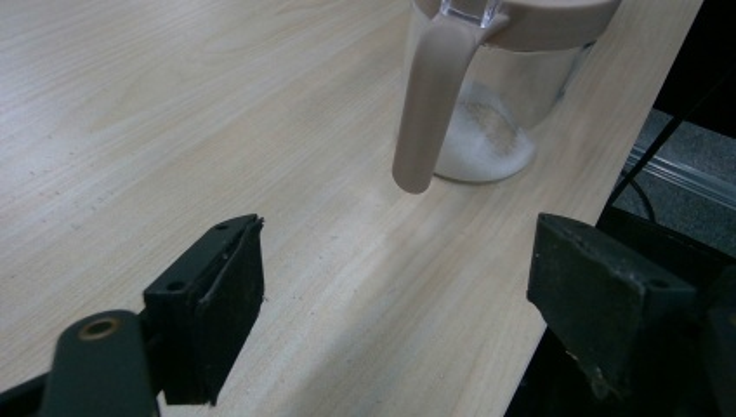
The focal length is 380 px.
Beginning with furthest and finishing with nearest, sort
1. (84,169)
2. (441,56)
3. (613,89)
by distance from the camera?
1. (613,89)
2. (84,169)
3. (441,56)

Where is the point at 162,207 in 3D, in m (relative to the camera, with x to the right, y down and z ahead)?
(-0.096, 0.000, 0.176)

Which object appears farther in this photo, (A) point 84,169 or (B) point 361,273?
(A) point 84,169

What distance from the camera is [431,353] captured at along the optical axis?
143 mm

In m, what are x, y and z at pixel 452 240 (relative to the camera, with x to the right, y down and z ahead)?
(0.040, 0.015, 0.175)

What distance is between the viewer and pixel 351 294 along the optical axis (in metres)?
0.16

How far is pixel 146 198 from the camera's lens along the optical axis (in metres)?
0.18

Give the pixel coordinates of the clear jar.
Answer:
[499, 105]

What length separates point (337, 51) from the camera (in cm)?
26.4

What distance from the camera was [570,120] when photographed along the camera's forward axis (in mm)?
233

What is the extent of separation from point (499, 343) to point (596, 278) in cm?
8.5

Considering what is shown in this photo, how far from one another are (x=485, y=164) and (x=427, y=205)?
3.5cm

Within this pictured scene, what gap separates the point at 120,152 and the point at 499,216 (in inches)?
7.73

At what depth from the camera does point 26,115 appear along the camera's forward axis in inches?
8.12

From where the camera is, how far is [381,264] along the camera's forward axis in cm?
16.5

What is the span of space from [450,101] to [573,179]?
116mm

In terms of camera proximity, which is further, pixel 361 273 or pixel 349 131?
pixel 349 131

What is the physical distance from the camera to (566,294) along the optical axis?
81mm
